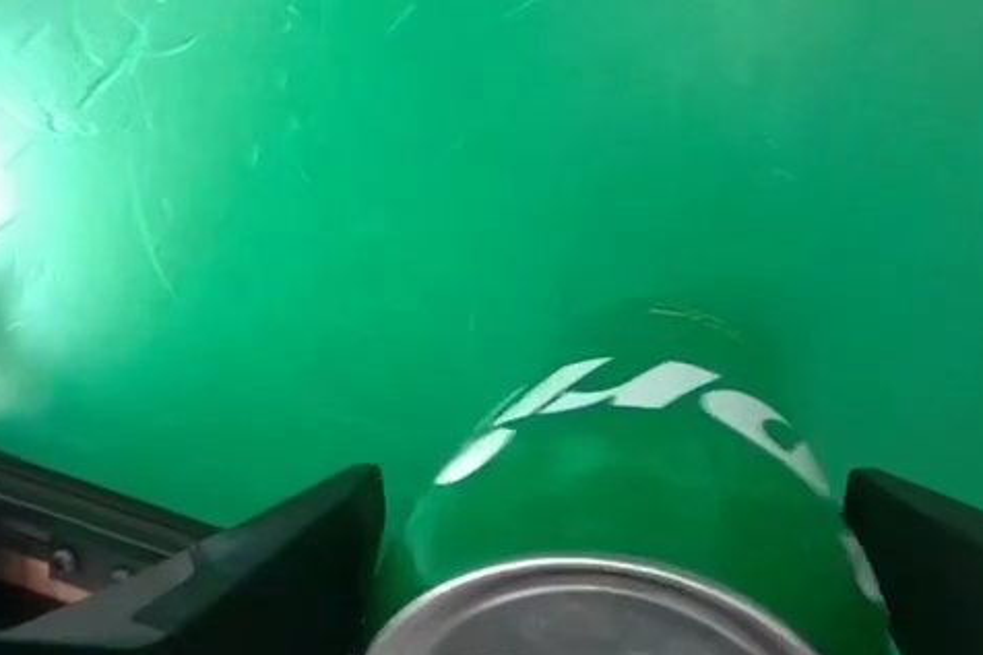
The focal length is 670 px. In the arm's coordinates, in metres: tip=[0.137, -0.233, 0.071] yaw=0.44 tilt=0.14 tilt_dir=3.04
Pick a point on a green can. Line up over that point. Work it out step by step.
Green can: pixel (610, 447)
Going straight down, the gripper lands at: (617, 494)
Error right in the image ≈ 0.001 m
Error up in the image ≈ 0.023 m
Image right, in the arm's axes = (cos(yaw), sin(yaw)) = (cos(0.44), sin(0.44)) = (0.905, 0.426)
Image up, in the arm's axes = (-sin(yaw), cos(yaw)) = (-0.426, 0.905)
Move = error right × image right + error up × image up = 0.001 × (0.905, 0.426) + 0.023 × (-0.426, 0.905) = (-0.009, 0.021) m
New position = tip + move = (0.137, -0.233) + (-0.009, 0.021) = (0.128, -0.212) m
Distance to move = √((-0.009)² + 0.021²) = 0.023 m
Lined up before moving (within 0.02 m)? 0.023 ≥ 0.02, so no
